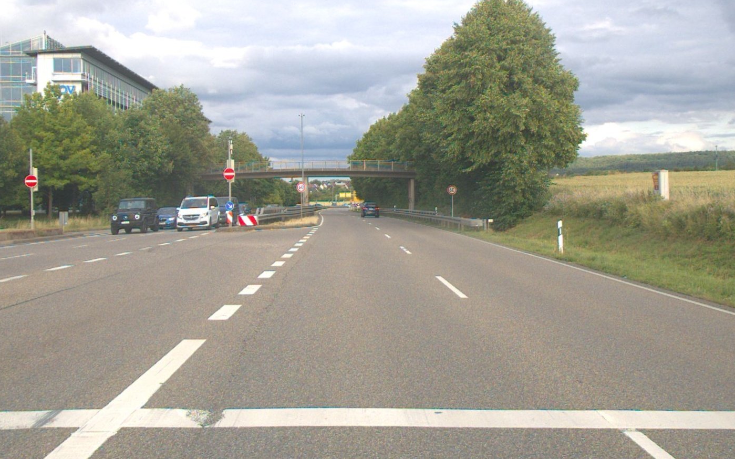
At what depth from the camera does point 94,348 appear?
897 centimetres

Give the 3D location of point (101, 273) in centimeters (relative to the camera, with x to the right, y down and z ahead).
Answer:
(-578, 91, 1843)

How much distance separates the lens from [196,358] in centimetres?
843

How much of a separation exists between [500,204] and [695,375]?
4262 cm

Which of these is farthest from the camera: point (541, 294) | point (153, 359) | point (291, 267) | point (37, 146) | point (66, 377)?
point (37, 146)

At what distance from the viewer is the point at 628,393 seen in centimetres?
696

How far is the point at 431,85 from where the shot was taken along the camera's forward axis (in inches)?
2244

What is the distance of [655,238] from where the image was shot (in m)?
28.0

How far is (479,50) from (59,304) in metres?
39.3

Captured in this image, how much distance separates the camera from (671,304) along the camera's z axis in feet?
43.1

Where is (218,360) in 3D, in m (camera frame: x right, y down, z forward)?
(-1.43, 1.20, 8.20)

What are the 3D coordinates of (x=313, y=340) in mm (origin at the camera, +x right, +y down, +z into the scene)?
(-597, 1168, 9450)

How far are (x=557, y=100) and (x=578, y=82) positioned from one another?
2564mm

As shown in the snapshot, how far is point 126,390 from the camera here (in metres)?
6.94

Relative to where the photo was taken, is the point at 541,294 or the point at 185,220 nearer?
the point at 541,294

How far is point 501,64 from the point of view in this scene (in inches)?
1882

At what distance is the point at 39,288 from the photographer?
15363mm

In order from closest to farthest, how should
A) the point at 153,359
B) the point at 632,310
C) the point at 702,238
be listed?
1. the point at 153,359
2. the point at 632,310
3. the point at 702,238

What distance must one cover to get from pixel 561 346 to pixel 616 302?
4427 millimetres

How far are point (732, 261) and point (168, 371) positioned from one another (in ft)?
57.8

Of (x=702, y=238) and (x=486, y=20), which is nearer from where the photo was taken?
(x=702, y=238)

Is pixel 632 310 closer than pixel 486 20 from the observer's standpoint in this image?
Yes

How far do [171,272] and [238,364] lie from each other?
10839 mm
